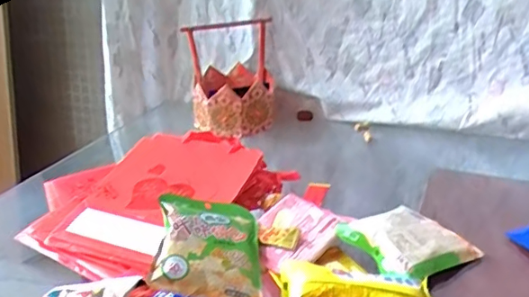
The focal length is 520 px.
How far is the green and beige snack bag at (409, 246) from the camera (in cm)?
64.6
